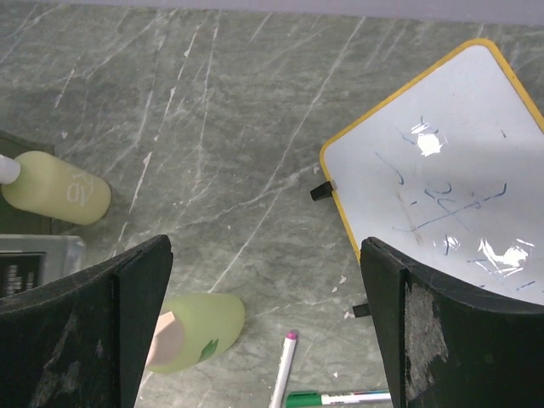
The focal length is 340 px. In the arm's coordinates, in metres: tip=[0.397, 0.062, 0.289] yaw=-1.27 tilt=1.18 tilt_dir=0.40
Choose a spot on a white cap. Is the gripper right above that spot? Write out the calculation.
White cap: at (10, 169)
Going straight down, the gripper lands at: (327, 278)
Gap right in the image ≈ -0.342 m
Gap up in the image ≈ 0.116 m
Image right, in the arm's axes = (cos(yaw), sin(yaw)) = (cos(-1.27), sin(-1.27)) = (0.296, -0.955)
Image up, in the arm's axes = (-sin(yaw), cos(yaw)) = (0.955, 0.296)
Move = gap right × image right + gap up × image up = -0.342 × (0.296, -0.955) + 0.116 × (0.955, 0.296) = (0.010, 0.361) m
Target = tip + move = (0.397, 0.062) + (0.010, 0.361) = (0.407, 0.423) m
Distance to move = √(0.010² + 0.361²) = 0.361 m
Lined up (within 0.02 m)? 0.361 ≥ 0.02, so no
